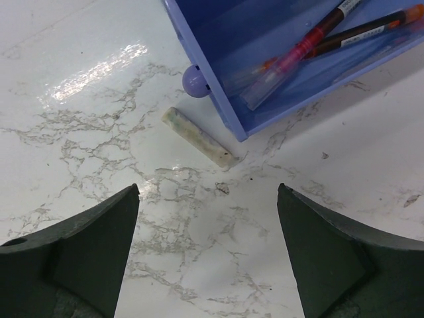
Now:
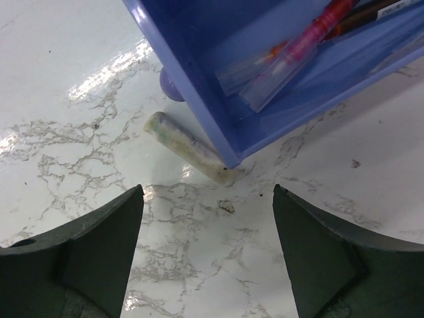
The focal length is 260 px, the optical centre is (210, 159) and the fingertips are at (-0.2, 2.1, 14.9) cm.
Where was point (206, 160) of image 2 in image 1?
[211, 146]
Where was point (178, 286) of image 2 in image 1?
[178, 258]
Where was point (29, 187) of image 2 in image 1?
[51, 168]
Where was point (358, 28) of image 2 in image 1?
[327, 52]
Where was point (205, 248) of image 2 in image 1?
[203, 223]
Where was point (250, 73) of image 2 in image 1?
[248, 80]
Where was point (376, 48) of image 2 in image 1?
[340, 68]
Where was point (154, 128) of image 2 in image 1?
[170, 119]
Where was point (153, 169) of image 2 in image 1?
[163, 155]
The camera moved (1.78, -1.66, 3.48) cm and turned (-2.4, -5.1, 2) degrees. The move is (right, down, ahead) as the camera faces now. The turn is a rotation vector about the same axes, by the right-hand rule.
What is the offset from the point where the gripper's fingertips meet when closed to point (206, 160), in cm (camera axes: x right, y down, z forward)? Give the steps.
Same point in image 1: (211, 146)
Lens distortion: small
Corrected for the turn = (211, 146) rotated by (2.4, 5.1, -2) degrees = (234, 135)
Disparity in x = 234 - 206 = 28 px
Pixels from centre = 234 - 210 = 24 px
Depth = (focal length · move right - pixels from centre · move ahead) / disparity = (260 · 1.78 - 24 · 3.48) / 28 = (462.8 - 83.52) / 28 = 379.28 / 28 = 13.5 cm
Right of the camera = (x - centre x) · depth / focal length = (206 - 210) · 13.5 / 260 = -0.2 cm
Down from the camera = (y - centre y) · depth / focal length = (160 - 159) · 13.5 / 260 = 0.1 cm
Offset = (right, down, depth) - fingertips = (-0.2, 0.1, 13.5) - (-0.2, 2.1, 14.9) = (0.0, -2.0, -1.4) cm
Would the fingertips close on that exact spot? no
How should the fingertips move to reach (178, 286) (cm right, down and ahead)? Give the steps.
Same point in image 1: (178, 258)
Lens distortion: small
Corrected for the turn = (178, 258) rotated by (2.4, 5.1, -2) degrees = (205, 246)
Disparity in y = 246 - 286 = -40 px
Pixels from centre = 246 - 159 = 87 px
Depth = (focal length · move down - pixels from centre · move ahead) / disparity = (260 · (-1.66) - 87 · 3.48) / (-40) = (-431.6 - 302.76) / (-40) = -734.36 / (-40) = 18.4 cm
Right of the camera = (x - centre x) · depth / focal length = (178 - 210) · 18.4 / 260 = -2.3 cm
Down from the camera = (y - centre y) · depth / focal length = (286 - 159) · 18.4 / 260 = 9.0 cm
Offset = (right, down, depth) - fingertips = (-2.3, 9.0, 18.4) - (-0.2, 2.1, 14.9) = (-2.1, 6.9, 3.5) cm
Would the fingertips close on that exact spot? no
